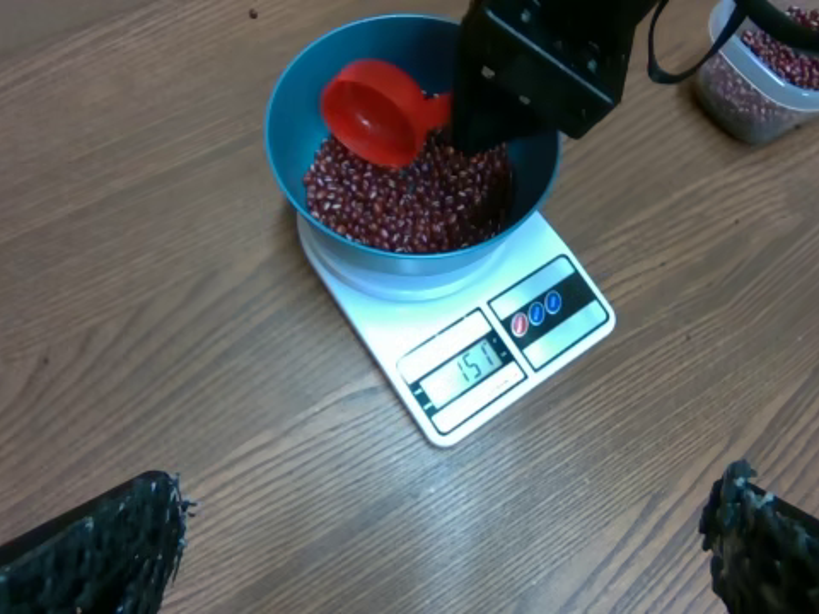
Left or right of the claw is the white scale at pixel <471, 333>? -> Right.
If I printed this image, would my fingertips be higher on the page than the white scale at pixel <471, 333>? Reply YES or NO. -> NO.
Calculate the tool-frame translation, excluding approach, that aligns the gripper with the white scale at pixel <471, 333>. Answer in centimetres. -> Right by 1.3 centimetres; down by 9.8 centimetres.
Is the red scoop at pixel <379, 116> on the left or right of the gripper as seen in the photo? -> Left.
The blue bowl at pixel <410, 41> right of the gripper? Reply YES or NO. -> NO.
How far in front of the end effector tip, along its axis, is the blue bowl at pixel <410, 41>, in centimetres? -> 31.7 centimetres.
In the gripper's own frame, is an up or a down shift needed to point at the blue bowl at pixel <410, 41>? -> Up.
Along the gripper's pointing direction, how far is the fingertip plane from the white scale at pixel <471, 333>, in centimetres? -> 24.2 centimetres.
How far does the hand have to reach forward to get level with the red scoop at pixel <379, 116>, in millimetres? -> 265 millimetres.
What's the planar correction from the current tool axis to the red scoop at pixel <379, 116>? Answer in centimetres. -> Left by 4.2 centimetres; up by 3.1 centimetres.
